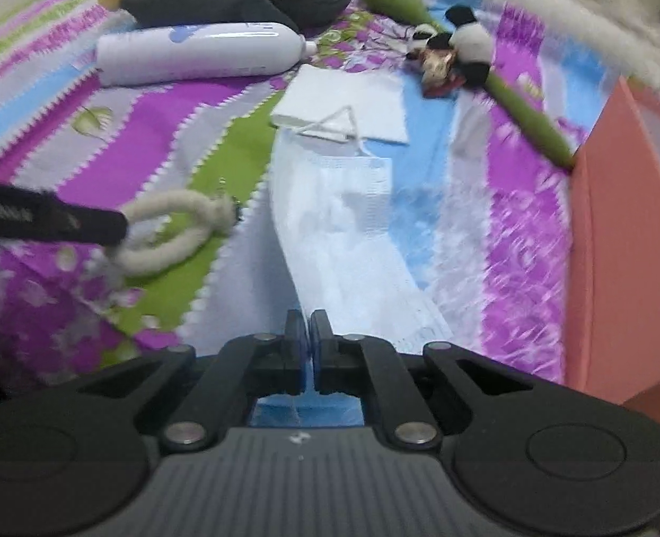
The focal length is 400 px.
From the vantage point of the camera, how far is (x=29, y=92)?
32.2 cm

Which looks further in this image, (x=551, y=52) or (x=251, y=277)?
(x=551, y=52)

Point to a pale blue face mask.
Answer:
(338, 242)

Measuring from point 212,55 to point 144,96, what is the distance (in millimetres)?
83

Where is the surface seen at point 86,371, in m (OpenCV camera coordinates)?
(-0.144, 0.065, 0.198)

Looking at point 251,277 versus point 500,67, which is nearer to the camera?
point 251,277

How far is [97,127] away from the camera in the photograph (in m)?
0.296

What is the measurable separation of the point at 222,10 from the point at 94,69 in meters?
0.165

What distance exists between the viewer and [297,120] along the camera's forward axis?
0.326 metres

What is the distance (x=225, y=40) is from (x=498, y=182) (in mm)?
302

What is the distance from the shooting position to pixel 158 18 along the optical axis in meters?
0.340

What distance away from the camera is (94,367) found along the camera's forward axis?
0.655 feet

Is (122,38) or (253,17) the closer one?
(122,38)

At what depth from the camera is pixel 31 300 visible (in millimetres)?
210

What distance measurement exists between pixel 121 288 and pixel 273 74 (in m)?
0.291

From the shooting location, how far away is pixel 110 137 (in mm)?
291

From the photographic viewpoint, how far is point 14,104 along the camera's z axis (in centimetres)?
30.7

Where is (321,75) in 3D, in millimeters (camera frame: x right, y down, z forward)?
(-7, -205, 384)
